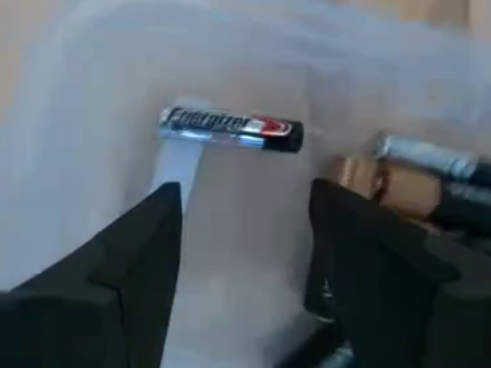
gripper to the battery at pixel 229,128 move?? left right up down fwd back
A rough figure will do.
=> Left: 4 millimeters, up: 13 millimeters and forward: 23 millimeters
